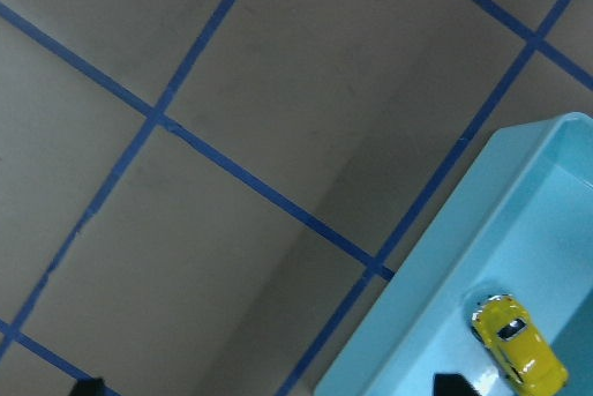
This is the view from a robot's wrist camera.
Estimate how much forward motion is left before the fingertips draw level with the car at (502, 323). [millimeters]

293 millimeters

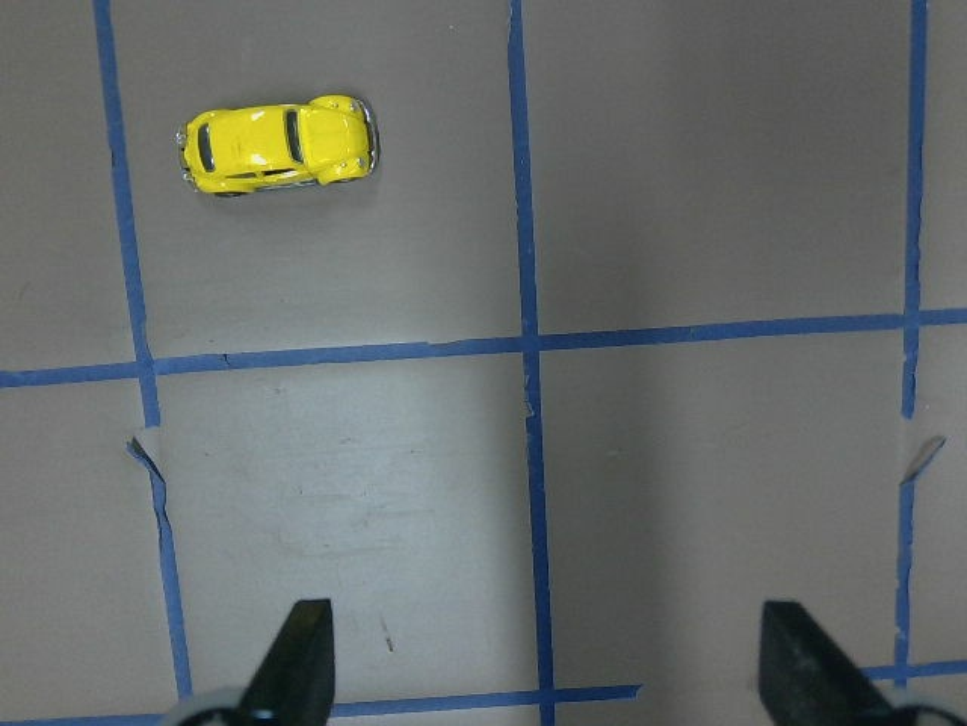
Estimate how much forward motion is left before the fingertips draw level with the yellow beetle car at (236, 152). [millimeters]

249 millimeters

